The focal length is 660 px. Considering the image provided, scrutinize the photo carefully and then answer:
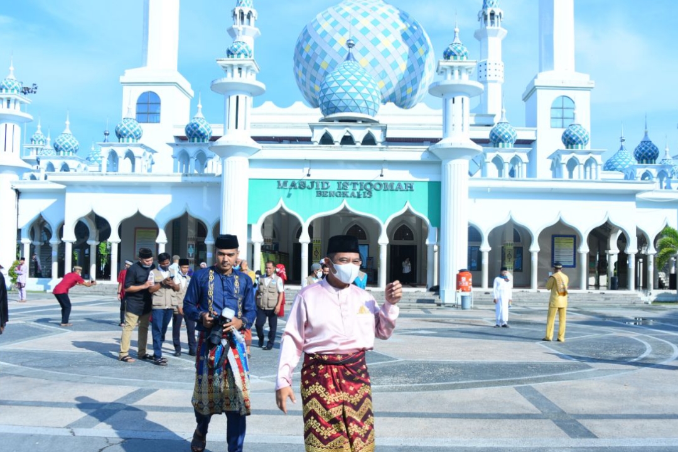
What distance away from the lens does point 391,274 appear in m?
28.3

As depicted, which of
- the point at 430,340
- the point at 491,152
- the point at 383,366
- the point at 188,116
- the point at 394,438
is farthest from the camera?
the point at 188,116

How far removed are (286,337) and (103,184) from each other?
23.3 metres

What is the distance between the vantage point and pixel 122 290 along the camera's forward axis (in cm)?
1024

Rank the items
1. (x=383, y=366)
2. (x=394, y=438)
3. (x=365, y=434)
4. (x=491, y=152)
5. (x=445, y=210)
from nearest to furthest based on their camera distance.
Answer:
1. (x=365, y=434)
2. (x=394, y=438)
3. (x=383, y=366)
4. (x=445, y=210)
5. (x=491, y=152)

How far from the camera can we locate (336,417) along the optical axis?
135 inches

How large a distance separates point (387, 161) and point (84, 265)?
635 inches

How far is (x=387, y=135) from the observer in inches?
1237

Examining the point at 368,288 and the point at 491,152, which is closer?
the point at 368,288

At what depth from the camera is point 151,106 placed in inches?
1308

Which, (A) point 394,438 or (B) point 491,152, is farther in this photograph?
(B) point 491,152

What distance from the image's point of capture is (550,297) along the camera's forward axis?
11094 millimetres

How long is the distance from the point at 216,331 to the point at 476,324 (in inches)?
422

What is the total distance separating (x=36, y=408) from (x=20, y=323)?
7.42 m

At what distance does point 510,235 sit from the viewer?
1038 inches

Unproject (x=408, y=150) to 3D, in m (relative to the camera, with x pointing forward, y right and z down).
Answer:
(22.80, 2.41, -2.58)

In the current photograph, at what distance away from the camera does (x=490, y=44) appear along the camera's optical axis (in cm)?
3600

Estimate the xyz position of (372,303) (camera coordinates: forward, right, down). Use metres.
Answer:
(3.76, 0.19, 0.44)

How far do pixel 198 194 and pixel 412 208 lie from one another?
26.3 feet

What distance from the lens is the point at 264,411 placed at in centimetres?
589

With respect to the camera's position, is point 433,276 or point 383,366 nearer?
point 383,366

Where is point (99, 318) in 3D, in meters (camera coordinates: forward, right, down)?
(14.14, -5.11, 1.98)

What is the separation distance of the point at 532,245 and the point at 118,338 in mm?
16811
